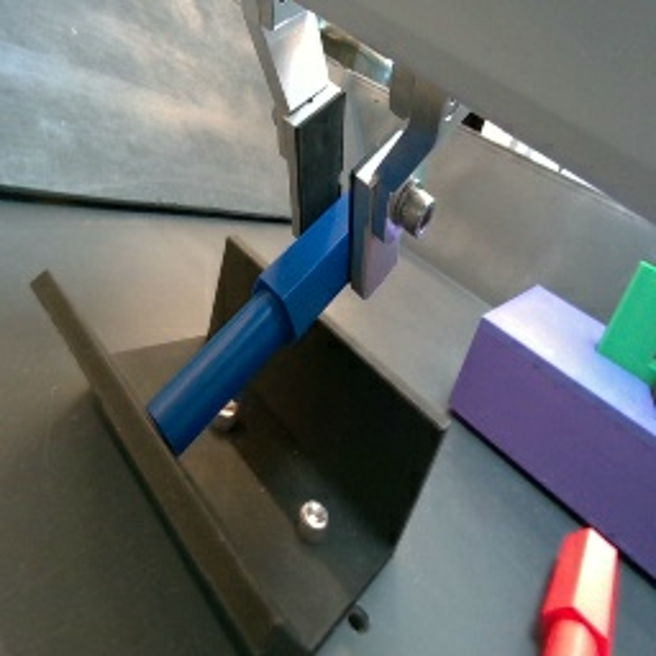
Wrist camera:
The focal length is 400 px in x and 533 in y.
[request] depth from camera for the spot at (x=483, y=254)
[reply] About 52.5 cm
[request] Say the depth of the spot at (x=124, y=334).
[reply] About 19.4 cm
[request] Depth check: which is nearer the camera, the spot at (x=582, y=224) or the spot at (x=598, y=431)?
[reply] The spot at (x=598, y=431)
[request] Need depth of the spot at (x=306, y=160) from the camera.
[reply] About 13.6 cm
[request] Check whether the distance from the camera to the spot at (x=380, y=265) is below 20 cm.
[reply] Yes
